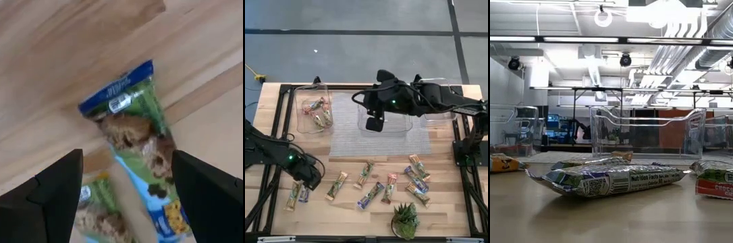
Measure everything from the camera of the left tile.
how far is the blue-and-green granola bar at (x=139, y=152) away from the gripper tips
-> 0.017m
